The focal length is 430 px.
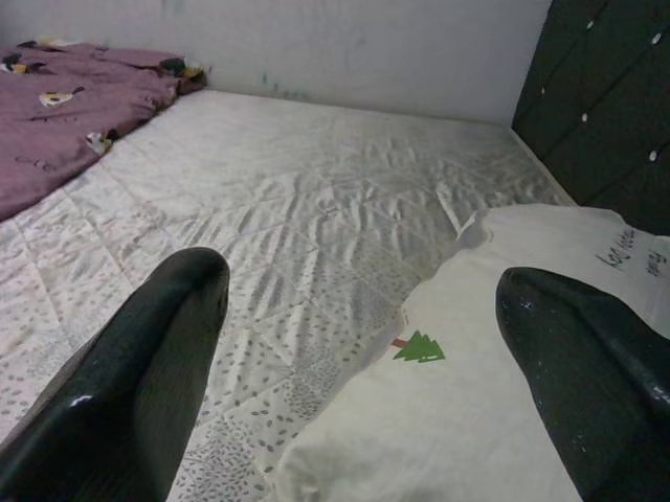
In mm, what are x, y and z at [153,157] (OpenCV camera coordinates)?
(-409, -207, 952)

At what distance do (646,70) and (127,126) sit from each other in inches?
44.23

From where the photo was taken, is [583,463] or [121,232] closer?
[583,463]

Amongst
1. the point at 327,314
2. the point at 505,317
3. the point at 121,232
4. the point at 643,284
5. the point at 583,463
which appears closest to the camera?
the point at 583,463

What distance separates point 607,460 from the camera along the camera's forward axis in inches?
2.63

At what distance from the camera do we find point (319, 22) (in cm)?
129.2

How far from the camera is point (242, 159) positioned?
98.8 centimetres

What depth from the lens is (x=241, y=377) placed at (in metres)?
0.498

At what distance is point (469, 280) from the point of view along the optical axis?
460mm

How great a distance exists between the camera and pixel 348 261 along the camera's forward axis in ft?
2.323

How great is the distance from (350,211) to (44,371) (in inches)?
21.68

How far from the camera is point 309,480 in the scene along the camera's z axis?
0.367 meters

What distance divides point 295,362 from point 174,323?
18.64 inches

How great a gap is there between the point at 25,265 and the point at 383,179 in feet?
2.265

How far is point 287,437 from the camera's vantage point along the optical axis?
1.454 feet

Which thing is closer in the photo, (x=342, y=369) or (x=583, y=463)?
(x=583, y=463)

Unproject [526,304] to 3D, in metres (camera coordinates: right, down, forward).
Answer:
(0.041, 0.012, 0.092)

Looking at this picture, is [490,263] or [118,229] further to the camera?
[118,229]

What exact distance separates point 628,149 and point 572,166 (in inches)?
7.16

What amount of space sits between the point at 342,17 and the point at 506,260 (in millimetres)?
1084

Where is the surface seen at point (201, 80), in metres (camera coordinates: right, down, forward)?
(-0.441, -0.556, 1.391)

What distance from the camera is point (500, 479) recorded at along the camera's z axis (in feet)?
0.977

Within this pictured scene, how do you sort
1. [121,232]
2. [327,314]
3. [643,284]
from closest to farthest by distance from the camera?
1. [643,284]
2. [327,314]
3. [121,232]
